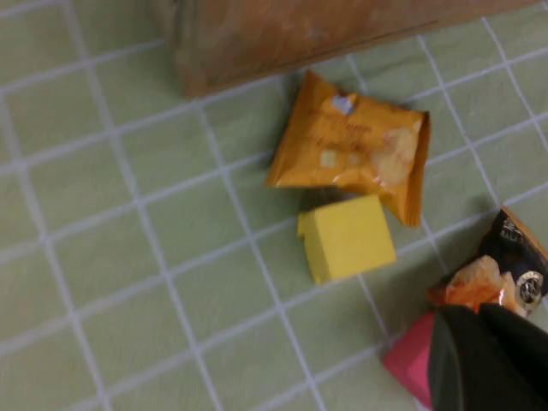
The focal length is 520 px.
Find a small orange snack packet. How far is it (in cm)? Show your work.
Location: (352, 153)
Endpoints: (286, 126), (423, 166)
Size in the image = sqrt((423 - 286)**2 + (166 - 126)**2) = 143 px
True size ~ 7.7 cm
Distance = focal length * true size / size in the image = 520 * 7.7 / 143 = 28.0 cm
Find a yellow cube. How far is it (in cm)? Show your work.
Location: (347, 237)
Endpoints: (305, 250), (387, 225)
Size in the image = sqrt((387 - 305)**2 + (250 - 225)**2) = 86 px
True size ~ 4.4 cm
Distance = focal length * true size / size in the image = 520 * 4.4 / 86 = 26.6 cm
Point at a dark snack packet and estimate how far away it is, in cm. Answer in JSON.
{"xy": [492, 278], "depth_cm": 27.4}
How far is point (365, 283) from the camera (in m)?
0.282
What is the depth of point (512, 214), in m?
0.293
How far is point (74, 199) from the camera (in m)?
0.265
